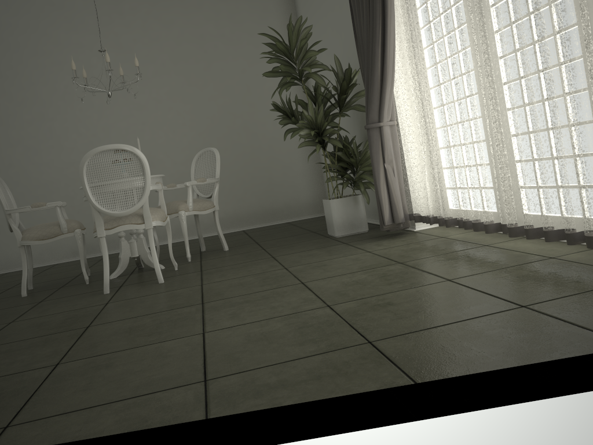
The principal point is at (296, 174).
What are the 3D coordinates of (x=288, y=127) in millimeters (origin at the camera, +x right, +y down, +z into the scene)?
(-119, -666, 7258)

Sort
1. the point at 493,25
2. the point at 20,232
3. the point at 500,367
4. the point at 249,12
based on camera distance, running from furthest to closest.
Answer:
1. the point at 249,12
2. the point at 20,232
3. the point at 493,25
4. the point at 500,367

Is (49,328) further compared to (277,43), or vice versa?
(277,43)

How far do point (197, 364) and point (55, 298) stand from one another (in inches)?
98.0

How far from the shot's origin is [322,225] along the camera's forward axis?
6.05 metres

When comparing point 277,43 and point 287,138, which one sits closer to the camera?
point 277,43

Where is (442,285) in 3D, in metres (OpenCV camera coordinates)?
(0.69, 0.53, 2.44)

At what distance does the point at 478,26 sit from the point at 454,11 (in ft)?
0.98

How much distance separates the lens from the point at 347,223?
4752 mm

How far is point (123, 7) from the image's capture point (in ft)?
22.6

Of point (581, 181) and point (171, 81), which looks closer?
point (581, 181)

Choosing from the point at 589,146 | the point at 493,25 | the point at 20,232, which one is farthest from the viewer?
the point at 20,232

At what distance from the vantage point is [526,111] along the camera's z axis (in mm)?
2560

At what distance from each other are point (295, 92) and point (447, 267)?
16.0 ft

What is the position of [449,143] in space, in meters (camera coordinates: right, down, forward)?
(1.03, -0.21, 3.44)

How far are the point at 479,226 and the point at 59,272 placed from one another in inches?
176

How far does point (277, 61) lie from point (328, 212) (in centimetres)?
148

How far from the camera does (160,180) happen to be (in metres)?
4.56

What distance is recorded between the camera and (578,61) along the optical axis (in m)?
2.23

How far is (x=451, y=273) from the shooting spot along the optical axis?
8.65 ft

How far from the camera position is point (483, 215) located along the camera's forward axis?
10.1 ft

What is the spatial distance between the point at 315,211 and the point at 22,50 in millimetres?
4421

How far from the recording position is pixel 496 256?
285 centimetres
